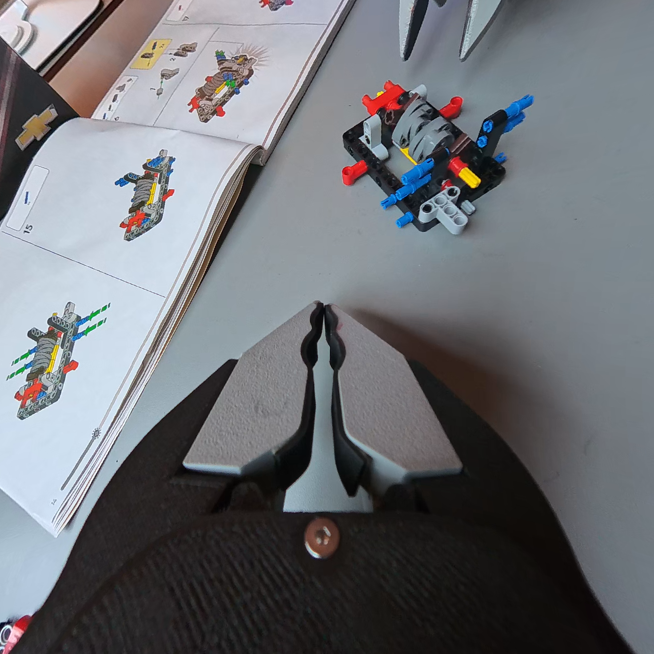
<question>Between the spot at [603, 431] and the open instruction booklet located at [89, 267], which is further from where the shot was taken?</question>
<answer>open instruction booklet located at [89, 267]</answer>
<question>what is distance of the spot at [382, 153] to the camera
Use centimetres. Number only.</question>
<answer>18.6</answer>
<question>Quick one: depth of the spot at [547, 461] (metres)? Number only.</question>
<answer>0.125</answer>
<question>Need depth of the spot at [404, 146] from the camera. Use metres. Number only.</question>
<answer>0.177</answer>
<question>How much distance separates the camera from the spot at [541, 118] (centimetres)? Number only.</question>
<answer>18.1</answer>
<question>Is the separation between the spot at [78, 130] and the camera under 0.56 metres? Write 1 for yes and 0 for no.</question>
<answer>1</answer>
